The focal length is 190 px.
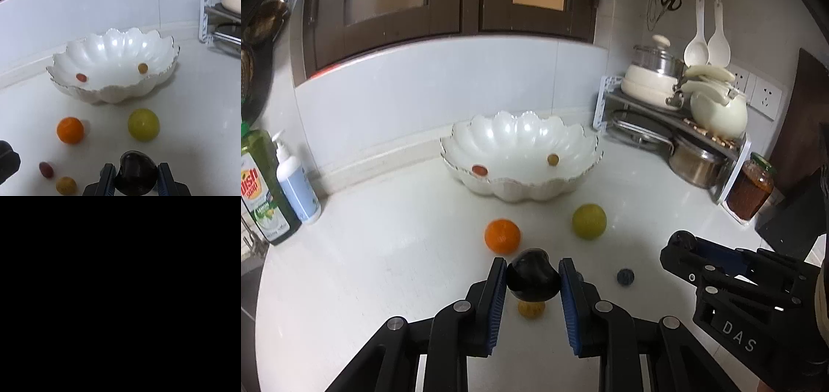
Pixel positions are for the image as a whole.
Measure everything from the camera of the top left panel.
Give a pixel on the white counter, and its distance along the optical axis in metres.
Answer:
(224, 140), 0.253 metres

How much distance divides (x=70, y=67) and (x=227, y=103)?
36.3 cm

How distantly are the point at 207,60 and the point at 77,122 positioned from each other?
36.3cm

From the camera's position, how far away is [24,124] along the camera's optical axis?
1.166ft

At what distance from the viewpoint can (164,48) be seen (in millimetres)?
413

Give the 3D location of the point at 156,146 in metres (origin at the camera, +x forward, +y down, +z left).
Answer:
(0.268, 0.072, -0.053)

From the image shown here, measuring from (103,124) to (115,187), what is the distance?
214 millimetres

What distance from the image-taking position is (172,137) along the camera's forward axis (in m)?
0.276

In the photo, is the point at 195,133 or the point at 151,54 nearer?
the point at 195,133

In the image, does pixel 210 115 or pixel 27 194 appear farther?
pixel 210 115

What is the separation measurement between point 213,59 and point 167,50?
0.151 meters

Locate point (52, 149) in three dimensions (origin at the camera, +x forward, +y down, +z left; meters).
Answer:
(0.294, 0.085, 0.117)

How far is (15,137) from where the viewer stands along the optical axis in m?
0.330

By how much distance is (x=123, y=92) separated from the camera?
299 millimetres

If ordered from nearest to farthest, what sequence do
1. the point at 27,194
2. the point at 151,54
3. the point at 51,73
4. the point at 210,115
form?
1. the point at 27,194
2. the point at 210,115
3. the point at 51,73
4. the point at 151,54

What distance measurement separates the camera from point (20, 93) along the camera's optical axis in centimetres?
46.3

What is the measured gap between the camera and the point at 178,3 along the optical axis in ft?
1.636

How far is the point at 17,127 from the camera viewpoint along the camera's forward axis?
35.3 cm
